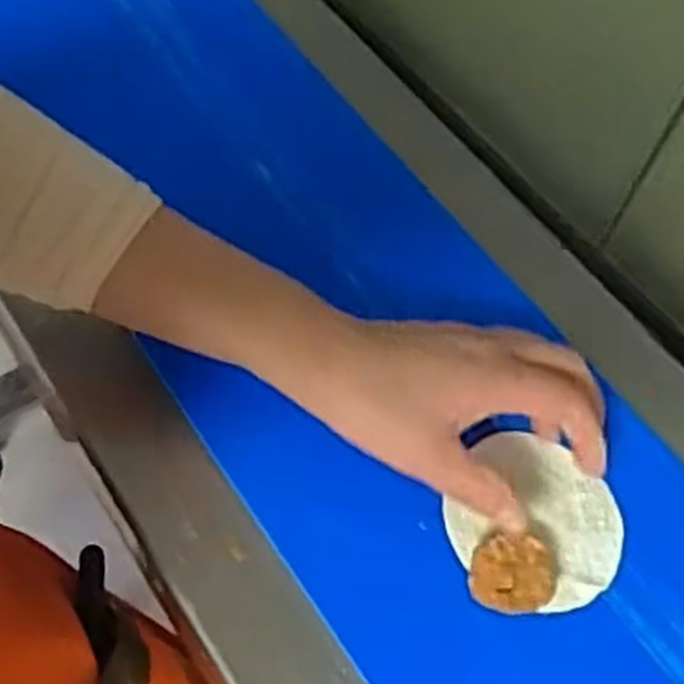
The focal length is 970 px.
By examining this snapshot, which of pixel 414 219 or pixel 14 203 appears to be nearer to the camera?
pixel 14 203

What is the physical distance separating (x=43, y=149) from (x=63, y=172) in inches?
0.56

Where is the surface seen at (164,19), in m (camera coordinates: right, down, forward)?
(-0.123, -0.224, 0.652)

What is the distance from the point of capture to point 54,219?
445mm

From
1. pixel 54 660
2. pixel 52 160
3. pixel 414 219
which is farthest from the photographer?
pixel 414 219

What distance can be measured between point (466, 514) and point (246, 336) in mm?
138

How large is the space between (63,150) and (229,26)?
0.240m

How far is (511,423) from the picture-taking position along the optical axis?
517mm

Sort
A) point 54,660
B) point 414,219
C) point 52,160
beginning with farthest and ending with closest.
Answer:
point 414,219, point 54,660, point 52,160

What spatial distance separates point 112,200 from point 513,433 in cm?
23.8

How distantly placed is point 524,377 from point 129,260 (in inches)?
7.56

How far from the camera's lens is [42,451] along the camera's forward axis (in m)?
1.377

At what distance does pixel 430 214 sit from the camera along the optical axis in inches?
23.12

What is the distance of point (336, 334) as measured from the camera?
0.450 m

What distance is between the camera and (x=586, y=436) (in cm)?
46.3

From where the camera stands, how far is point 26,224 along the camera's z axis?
44.5 centimetres

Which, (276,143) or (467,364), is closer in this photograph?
(467,364)

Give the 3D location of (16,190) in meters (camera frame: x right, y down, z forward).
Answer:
(-0.153, -0.071, 0.439)

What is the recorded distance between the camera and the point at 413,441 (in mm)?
449

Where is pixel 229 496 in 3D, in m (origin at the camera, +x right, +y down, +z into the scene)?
(-0.061, 0.082, 0.520)

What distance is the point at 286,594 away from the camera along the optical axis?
0.471 meters

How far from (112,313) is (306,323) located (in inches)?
3.81

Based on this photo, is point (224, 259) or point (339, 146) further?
point (339, 146)
